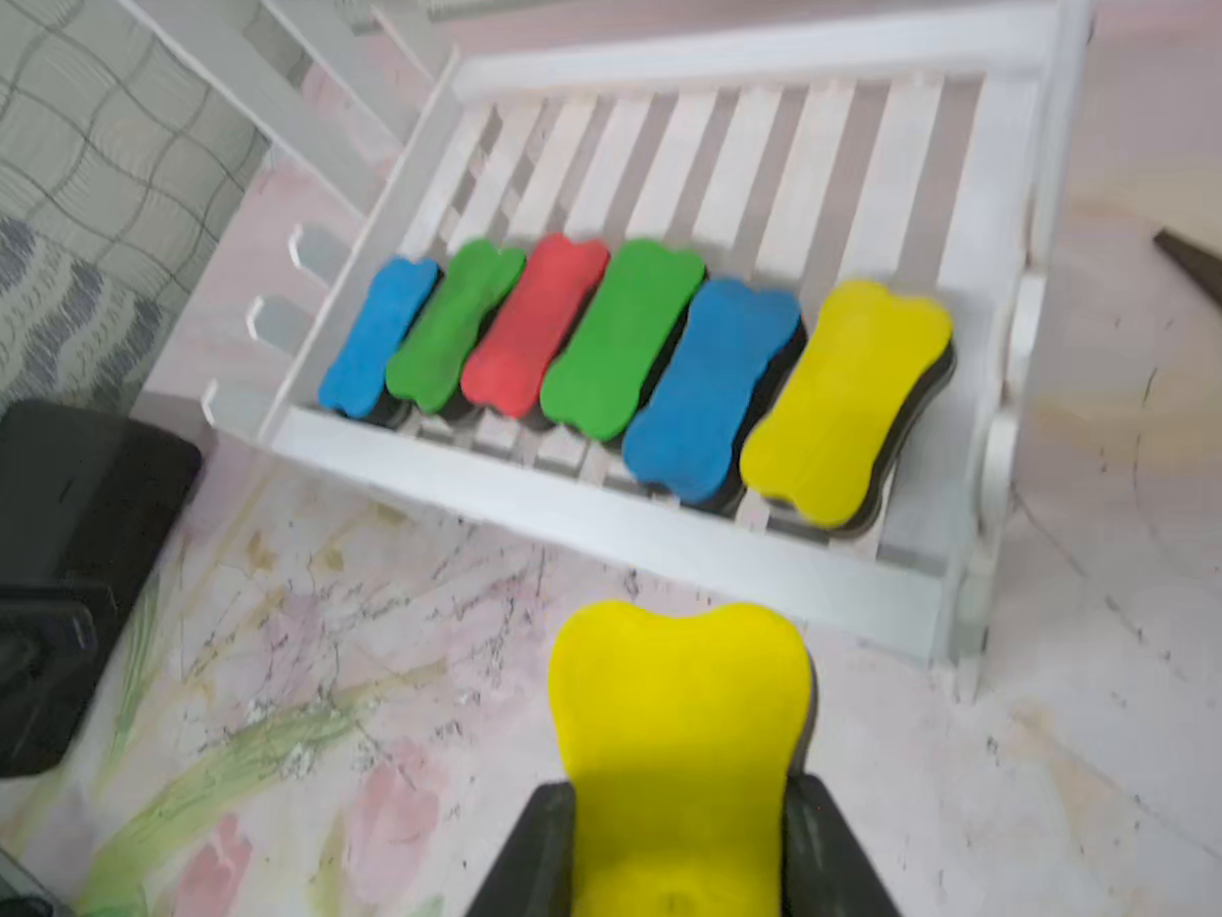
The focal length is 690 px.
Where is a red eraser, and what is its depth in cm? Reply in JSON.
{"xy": [505, 370], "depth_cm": 25.1}
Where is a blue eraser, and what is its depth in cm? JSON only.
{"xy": [743, 323], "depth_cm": 22.1}
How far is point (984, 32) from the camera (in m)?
0.242
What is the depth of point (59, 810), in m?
0.463
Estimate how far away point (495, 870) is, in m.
0.077
